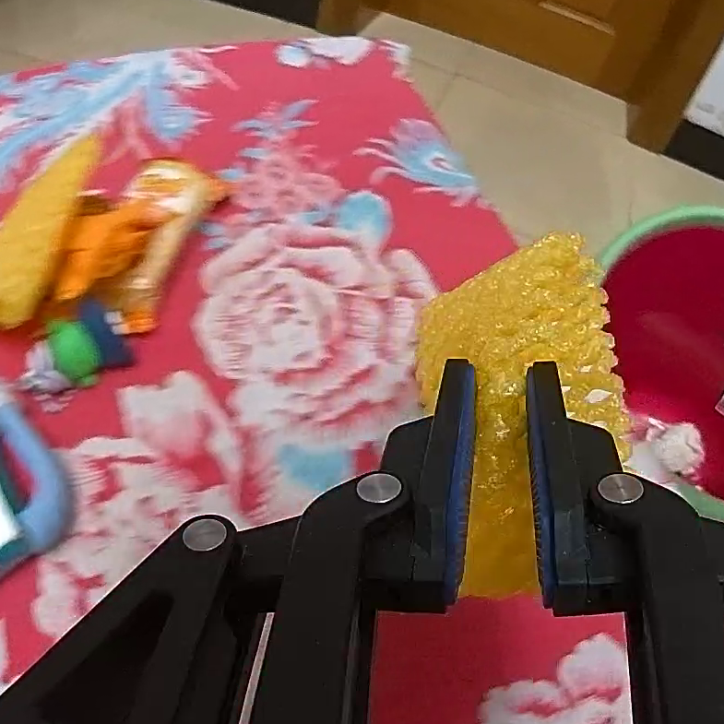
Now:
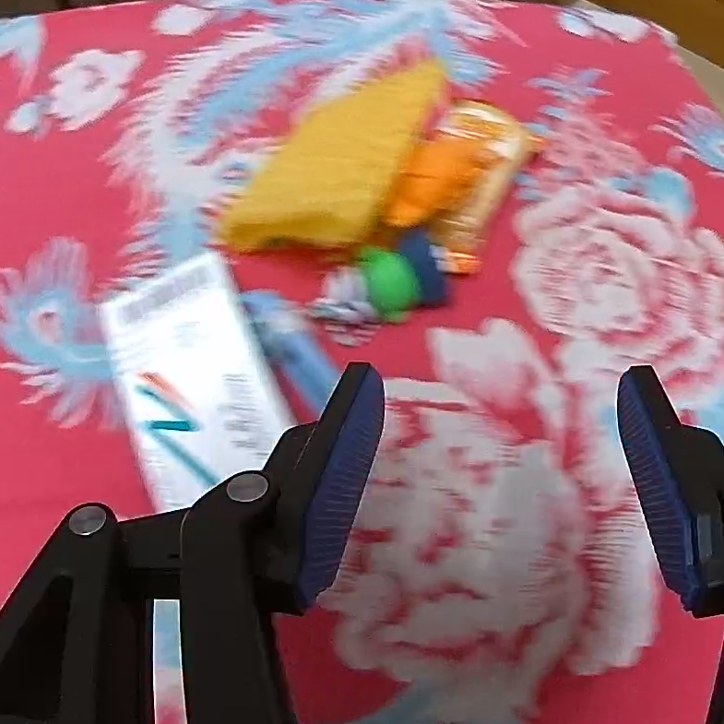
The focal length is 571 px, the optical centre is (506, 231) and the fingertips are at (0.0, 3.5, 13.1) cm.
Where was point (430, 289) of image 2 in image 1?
[109, 352]
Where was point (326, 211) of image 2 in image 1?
out of view
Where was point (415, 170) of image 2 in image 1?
[75, 244]
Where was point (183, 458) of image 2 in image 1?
out of view
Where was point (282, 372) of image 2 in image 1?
[2, 441]
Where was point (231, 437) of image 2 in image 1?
out of view
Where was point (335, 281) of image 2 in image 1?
[31, 355]
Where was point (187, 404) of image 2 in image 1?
out of view
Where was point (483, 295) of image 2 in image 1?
[165, 350]
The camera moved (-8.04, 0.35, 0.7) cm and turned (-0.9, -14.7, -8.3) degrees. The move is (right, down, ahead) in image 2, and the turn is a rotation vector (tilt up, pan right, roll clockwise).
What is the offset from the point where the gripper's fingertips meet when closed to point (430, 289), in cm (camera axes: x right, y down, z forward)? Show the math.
Same point in image 1: (109, 352)
Lens distortion: too large to triangulate
Estimated depth: about 20.5 cm
Right of the camera = (x - centre x) * depth / focal length = (430 - 506) * 20.5 / 571 = -2.7 cm
Down from the camera = (y - centre y) * depth / focal length = (289 - 231) * 20.5 / 571 = 2.1 cm
Offset = (right, down, depth) - fingertips = (-2.7, 2.1, 20.5) - (0.0, 3.5, 13.1) = (-2.7, -1.4, 7.4) cm
Between the fingers? no
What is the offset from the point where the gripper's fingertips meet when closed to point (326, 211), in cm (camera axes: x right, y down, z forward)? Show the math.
Same point in image 1: out of view, so can't triangulate
Estimated depth: about 17.1 cm
Right of the camera: about -5.6 cm
Down from the camera: about -0.6 cm
Offset = (right, down, depth) - fingertips = (-5.6, -0.6, 17.1) - (0.0, 3.5, 13.1) = (-5.6, -4.1, 4.0) cm
Between the fingers? no
